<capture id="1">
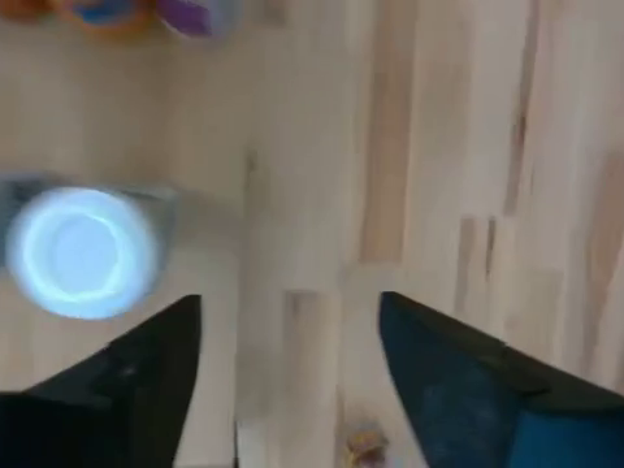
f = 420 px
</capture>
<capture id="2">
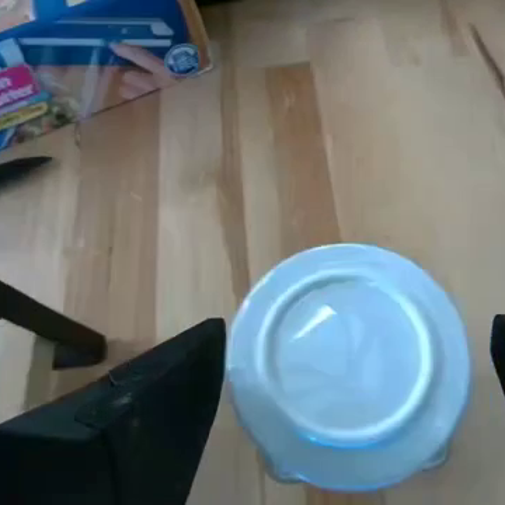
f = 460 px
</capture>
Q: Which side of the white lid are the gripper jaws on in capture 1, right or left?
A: right
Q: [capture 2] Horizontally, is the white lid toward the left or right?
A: right
